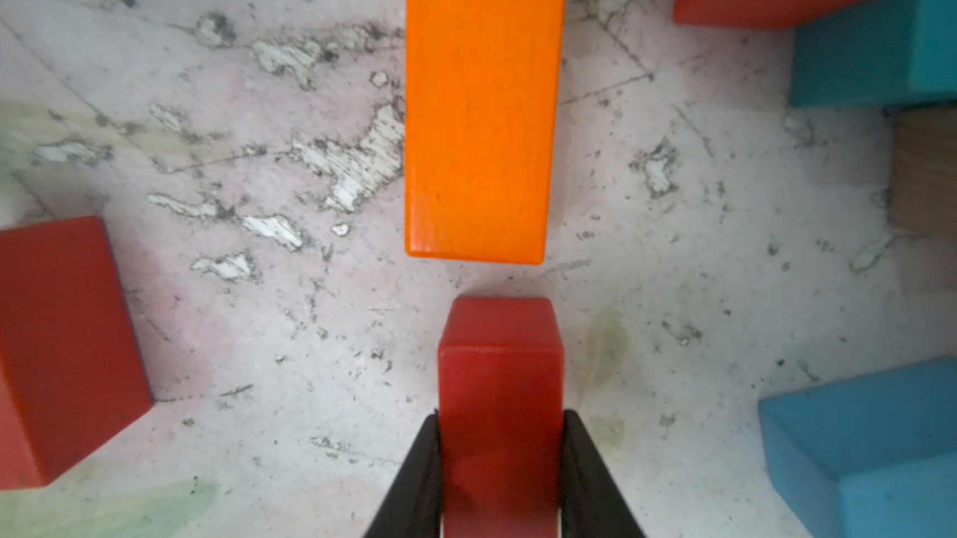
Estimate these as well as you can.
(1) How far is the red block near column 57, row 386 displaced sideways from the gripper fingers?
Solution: 4.5 inches left.
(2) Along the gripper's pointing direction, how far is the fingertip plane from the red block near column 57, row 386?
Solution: Roughly 0.2 inches.
